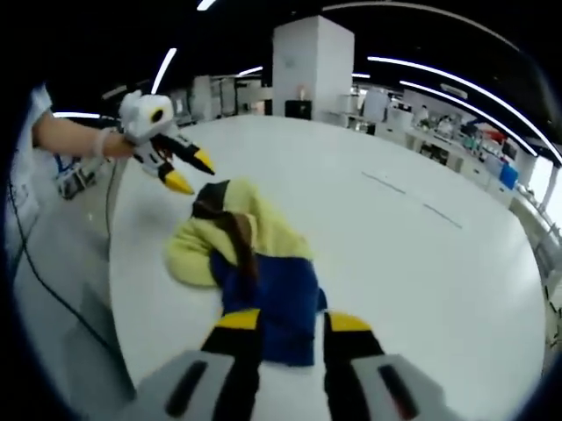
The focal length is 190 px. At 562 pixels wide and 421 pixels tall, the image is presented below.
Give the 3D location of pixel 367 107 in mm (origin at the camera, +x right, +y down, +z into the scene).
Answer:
(1010, -1532, 1892)

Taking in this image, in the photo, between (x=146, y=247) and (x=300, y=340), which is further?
(x=146, y=247)

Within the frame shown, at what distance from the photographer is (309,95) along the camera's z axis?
2.260 metres

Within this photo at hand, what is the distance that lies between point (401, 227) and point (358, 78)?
6551 millimetres

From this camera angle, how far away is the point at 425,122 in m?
3.398

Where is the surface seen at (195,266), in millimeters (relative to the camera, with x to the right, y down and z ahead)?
(-107, 47, 187)

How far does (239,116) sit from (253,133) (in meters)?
1.008

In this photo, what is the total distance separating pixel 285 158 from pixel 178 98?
5943 mm

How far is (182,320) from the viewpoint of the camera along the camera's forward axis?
0.155 metres

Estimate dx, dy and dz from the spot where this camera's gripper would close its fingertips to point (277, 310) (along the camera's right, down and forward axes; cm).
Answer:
(-2.1, 1.4, 1.0)

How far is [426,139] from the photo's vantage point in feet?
5.319

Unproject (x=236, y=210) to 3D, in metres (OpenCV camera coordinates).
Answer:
(-0.064, -0.018, 0.217)

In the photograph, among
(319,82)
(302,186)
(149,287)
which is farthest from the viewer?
(319,82)

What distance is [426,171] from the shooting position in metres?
0.519

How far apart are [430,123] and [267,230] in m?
5.718

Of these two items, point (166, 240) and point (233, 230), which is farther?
point (166, 240)

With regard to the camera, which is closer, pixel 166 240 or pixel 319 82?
pixel 166 240

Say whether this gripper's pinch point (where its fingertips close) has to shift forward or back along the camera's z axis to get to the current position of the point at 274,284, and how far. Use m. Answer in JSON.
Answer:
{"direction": "forward", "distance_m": 0.024}

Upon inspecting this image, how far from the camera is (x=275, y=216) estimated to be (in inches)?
8.04

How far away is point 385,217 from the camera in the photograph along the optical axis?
0.284 m

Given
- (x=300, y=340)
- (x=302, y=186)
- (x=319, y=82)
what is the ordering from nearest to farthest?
1. (x=300, y=340)
2. (x=302, y=186)
3. (x=319, y=82)

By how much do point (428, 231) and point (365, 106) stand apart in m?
2.390

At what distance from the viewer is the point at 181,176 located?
22.8cm

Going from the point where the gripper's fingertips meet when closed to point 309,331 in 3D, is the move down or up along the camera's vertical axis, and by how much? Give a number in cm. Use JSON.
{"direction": "down", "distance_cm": 3.0}

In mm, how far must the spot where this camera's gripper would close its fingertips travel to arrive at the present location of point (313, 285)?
22

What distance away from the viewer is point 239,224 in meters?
0.183

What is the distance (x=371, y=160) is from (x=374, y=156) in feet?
0.183
